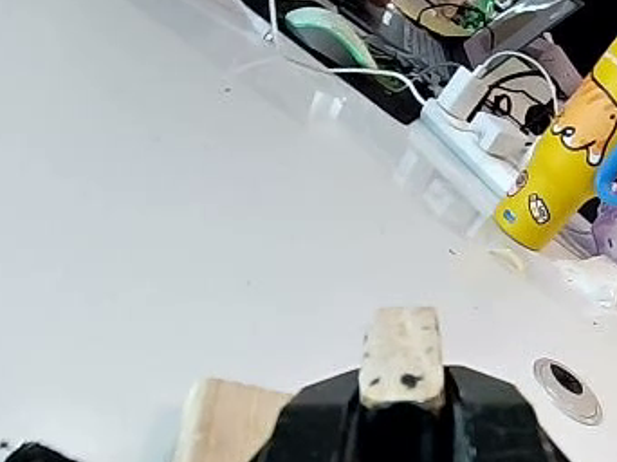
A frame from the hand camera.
viewer distance to the crossbar at (405, 356): 3.2 inches
the spot at (143, 138) z distance from camera: 13.8 inches
greater camera distance (the spot at (226, 65), the spot at (51, 448)): The spot at (226, 65)
estimated depth of the spot at (138, 71): 16.5 inches
the spot at (405, 358) depth from viewpoint: 3.2 inches
camera range to the spot at (262, 110): 18.8 inches
the spot at (71, 446) depth value: 6.8 inches
dist the crossbar at (405, 356) to the spot at (51, 448): 5.3 inches
